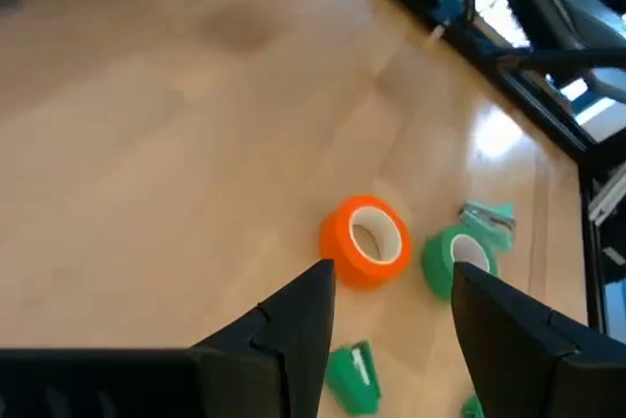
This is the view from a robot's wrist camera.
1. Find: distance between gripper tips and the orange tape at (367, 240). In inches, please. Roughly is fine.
About 7 inches from the orange tape at (367, 240).
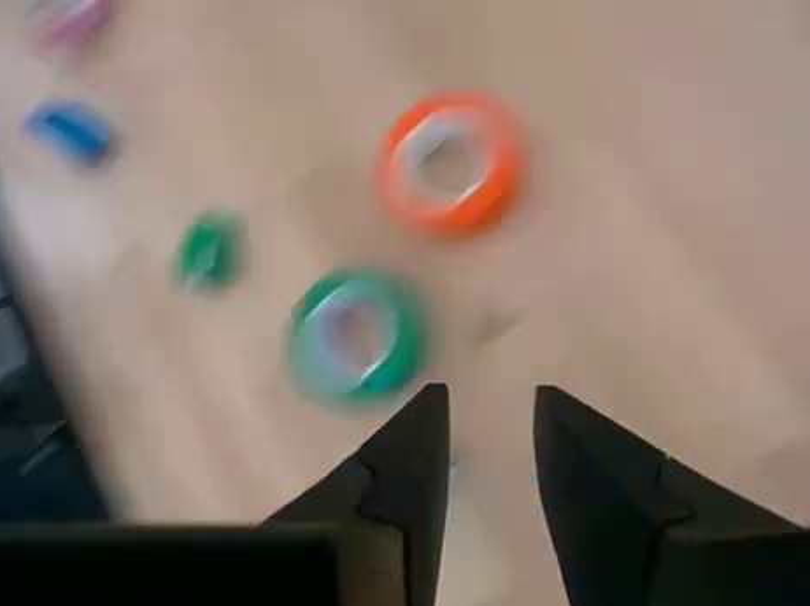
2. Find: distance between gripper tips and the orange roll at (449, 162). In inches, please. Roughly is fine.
About 8 inches from the orange roll at (449, 162).
